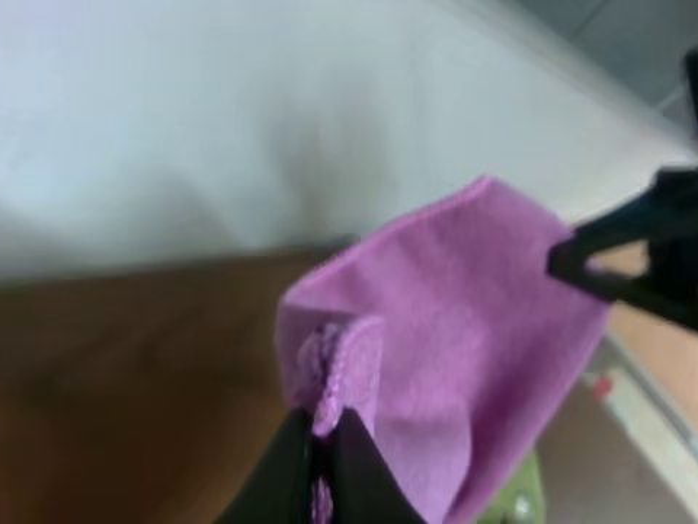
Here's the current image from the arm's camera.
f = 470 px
the surface at 569,66 distance from viewpoint:
72.9 cm
sensor-to-surface at 28,173 distance:
35.2 cm
the surface at 96,115-the surface at 596,179 closer to camera:
The surface at 96,115
the surface at 378,463 camera depth:
6.9 cm
which nearer the surface at 652,288 or the surface at 274,133:
The surface at 652,288
